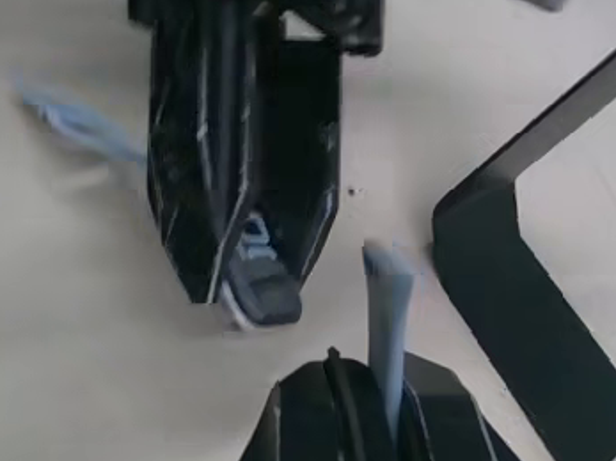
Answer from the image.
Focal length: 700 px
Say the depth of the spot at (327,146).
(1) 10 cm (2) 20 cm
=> (2)
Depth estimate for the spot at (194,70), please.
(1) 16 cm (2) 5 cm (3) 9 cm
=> (1)
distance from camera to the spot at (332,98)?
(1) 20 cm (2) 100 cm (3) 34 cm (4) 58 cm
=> (1)
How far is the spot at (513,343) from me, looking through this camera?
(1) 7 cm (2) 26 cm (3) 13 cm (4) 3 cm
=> (2)
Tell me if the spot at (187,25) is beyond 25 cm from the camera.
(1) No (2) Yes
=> (1)
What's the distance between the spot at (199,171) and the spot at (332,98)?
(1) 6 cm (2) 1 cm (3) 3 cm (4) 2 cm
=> (1)
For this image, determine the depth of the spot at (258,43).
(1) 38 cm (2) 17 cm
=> (2)
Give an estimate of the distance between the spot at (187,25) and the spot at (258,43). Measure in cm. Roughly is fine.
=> 2 cm
